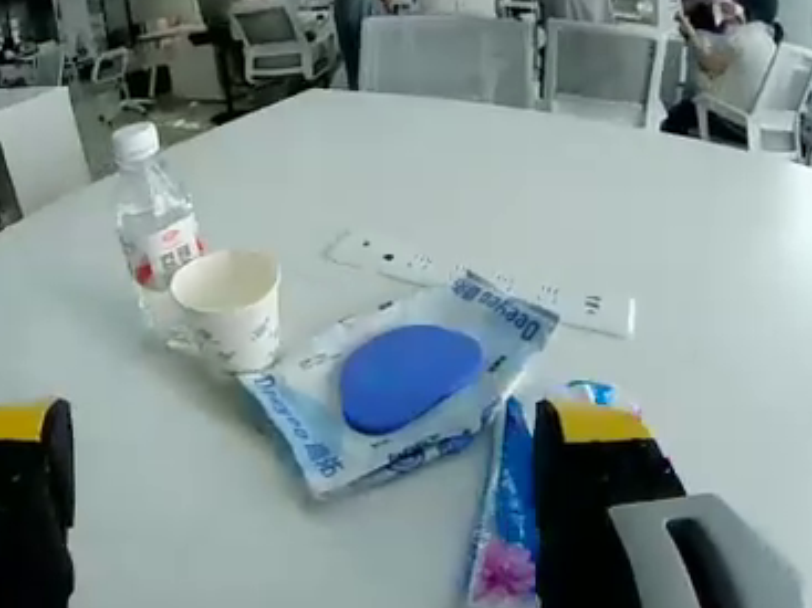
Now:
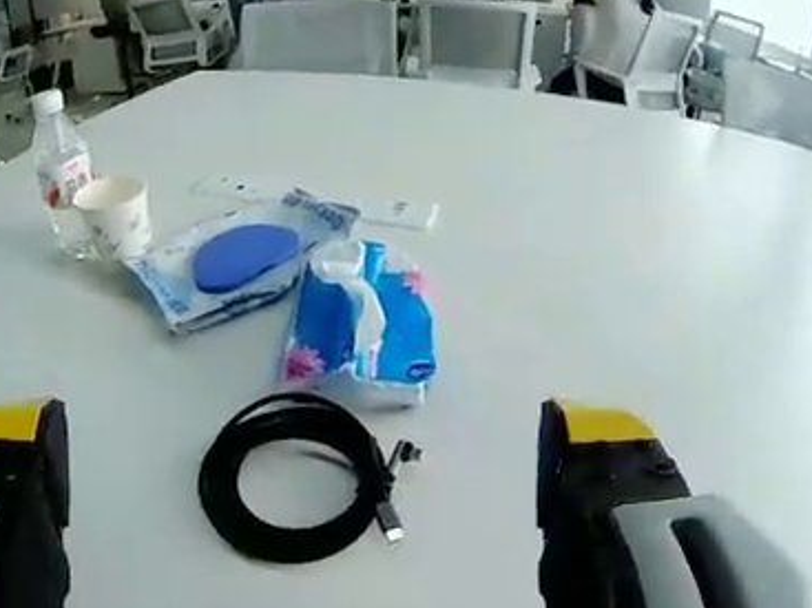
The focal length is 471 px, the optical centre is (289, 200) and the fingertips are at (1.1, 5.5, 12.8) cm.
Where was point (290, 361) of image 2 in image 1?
[488, 563]
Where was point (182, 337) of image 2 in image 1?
[329, 505]
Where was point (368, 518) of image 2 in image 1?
out of view
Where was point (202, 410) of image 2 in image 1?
out of view
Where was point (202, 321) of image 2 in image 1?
[358, 485]
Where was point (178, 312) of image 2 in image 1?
[324, 471]
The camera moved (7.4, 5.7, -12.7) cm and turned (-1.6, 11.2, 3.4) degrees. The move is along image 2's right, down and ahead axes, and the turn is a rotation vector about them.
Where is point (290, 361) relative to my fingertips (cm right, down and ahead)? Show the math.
Match in image 1: (488, 563)
Lens distortion: too large to triangulate
Estimated depth ≈ 31.0 cm
Right of the camera ≈ 0.1 cm
Down from the camera ≈ 11.1 cm
From the fingertips = (right, down, depth) - fingertips = (0.1, 11.1, 31.0) - (1.1, 5.5, 12.8) = (-1.0, 5.6, 18.2) cm
Would the fingertips close on that exact spot? no
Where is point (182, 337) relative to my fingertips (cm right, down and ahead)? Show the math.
Match in image 1: (329, 505)
Lens distortion: too large to triangulate
Estimated depth ≈ 36.9 cm
Right of the camera ≈ -8.8 cm
Down from the camera ≈ 11.3 cm
From the fingertips = (right, down, depth) - fingertips = (-8.8, 11.3, 36.9) - (1.1, 5.5, 12.8) = (-9.9, 5.8, 24.1) cm
Would the fingertips close on that exact spot? no
